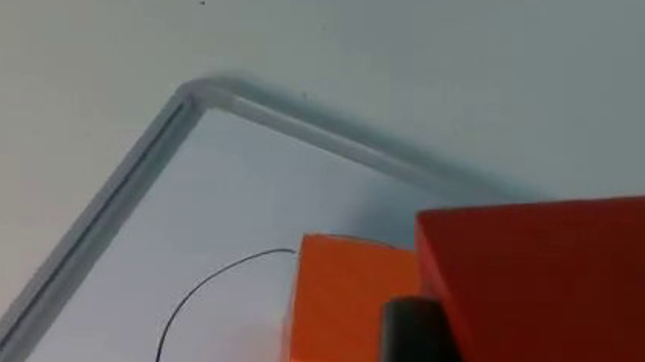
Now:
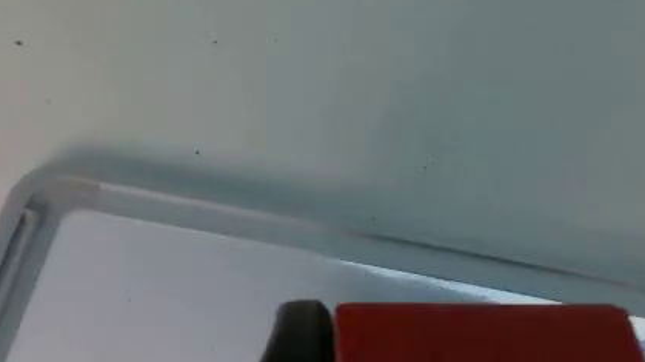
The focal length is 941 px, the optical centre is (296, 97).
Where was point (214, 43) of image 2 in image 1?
[335, 22]
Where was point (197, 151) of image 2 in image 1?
[305, 90]
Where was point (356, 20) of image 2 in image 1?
[444, 25]
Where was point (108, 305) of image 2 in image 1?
[224, 168]
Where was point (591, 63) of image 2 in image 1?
[620, 89]
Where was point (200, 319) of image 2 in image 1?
[281, 189]
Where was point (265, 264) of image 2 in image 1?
[332, 167]
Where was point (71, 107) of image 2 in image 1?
[227, 44]
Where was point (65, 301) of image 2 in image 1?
[197, 159]
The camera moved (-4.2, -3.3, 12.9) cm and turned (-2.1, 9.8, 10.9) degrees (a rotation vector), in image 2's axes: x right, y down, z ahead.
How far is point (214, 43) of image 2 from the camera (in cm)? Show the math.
Match in image 1: (335, 22)
Lens distortion: small
Without the rotation = (335, 22) rotated by (2.1, -9.8, -10.9) degrees = (156, -4)
Disparity in x = 156 - 214 = -58 px
Pixels from centre = 156 - 296 = -140 px
Depth = (focal length * move right - pixels from centre * move ahead) / disparity = (941 * (-4.2) - (-140) * 12.9) / (-58) = (-3952.2 - (-1806)) / (-58) = -2146.2 / (-58) = 37.0 cm
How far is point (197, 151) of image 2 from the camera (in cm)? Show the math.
Match in image 1: (305, 90)
Lens distortion: small
Without the rotation = (305, 90) rotated by (2.1, -9.8, -10.9) degrees = (139, 69)
Disparity in y = 69 - 151 = -82 px
Pixels from centre = 69 - 97 = -28 px
Depth = (focal length * move down - pixels from centre * move ahead) / disparity = (941 * (-3.3) - (-28) * 12.9) / (-82) = (-3105.3 - (-361.2)) / (-82) = -2744.1 / (-82) = 33.5 cm
